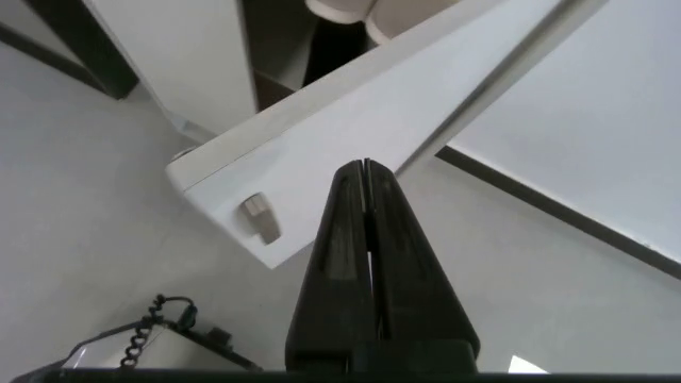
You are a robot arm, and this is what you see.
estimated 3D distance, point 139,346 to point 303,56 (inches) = 29.2
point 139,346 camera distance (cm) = 79.4
